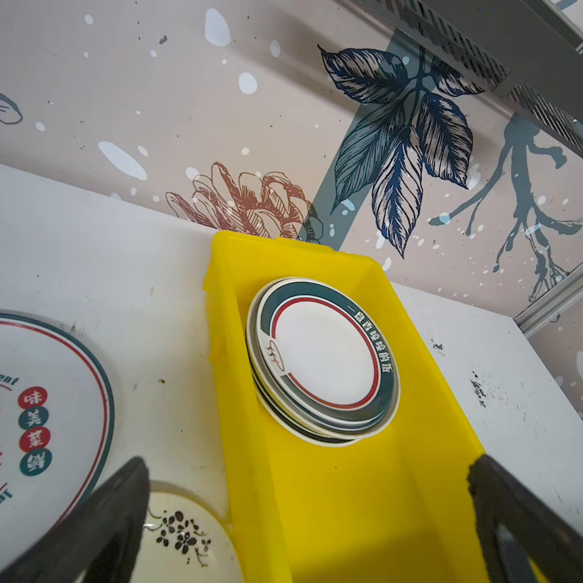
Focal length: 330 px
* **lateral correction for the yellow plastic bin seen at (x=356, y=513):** Right.
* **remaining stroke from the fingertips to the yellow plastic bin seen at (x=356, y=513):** 134 mm.
